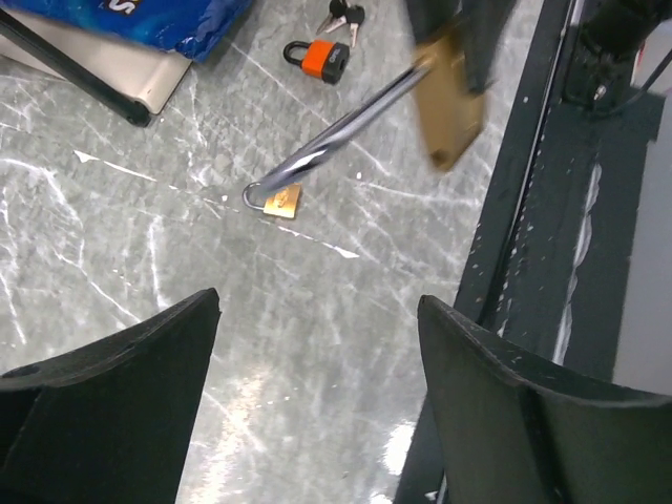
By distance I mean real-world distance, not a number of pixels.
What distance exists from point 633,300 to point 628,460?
1.440ft

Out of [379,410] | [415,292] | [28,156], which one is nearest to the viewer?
[379,410]

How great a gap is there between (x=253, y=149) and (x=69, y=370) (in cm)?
39.2

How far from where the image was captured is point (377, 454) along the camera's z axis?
1.181ft

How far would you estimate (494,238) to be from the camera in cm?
42.6

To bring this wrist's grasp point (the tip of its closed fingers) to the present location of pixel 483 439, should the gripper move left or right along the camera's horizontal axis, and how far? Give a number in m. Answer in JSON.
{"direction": "right", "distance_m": 0.037}

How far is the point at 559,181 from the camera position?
439 millimetres

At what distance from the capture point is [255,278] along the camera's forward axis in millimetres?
403

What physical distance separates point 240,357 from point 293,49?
0.354 metres

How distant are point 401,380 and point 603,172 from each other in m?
0.313

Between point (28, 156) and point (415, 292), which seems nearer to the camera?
point (415, 292)

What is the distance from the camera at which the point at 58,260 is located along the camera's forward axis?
40.3cm

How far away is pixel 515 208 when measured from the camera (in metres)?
0.437

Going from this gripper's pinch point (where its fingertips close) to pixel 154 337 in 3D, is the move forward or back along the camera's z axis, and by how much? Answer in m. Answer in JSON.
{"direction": "back", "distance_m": 0.050}

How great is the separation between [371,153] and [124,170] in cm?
26.4

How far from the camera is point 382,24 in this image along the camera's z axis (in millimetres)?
498

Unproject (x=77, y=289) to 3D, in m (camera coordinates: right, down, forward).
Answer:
(-0.250, 0.034, 0.396)

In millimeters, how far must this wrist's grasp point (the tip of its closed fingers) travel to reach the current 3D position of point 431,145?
89

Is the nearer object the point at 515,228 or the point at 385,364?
the point at 385,364

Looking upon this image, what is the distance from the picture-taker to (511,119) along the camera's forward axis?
465 millimetres

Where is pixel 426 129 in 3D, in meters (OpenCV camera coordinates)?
(0.040, -0.055, 0.180)

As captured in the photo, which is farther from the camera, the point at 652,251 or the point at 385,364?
the point at 652,251

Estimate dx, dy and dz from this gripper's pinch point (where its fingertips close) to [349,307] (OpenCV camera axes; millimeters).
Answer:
(20, 33, 248)

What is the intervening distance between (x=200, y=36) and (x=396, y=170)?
0.784 ft

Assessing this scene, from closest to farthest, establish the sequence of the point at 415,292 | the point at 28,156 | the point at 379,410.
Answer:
the point at 379,410 → the point at 415,292 → the point at 28,156

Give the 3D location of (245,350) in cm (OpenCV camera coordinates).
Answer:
(-8.3, 8.9, 38.3)

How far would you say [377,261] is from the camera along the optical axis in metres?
0.411
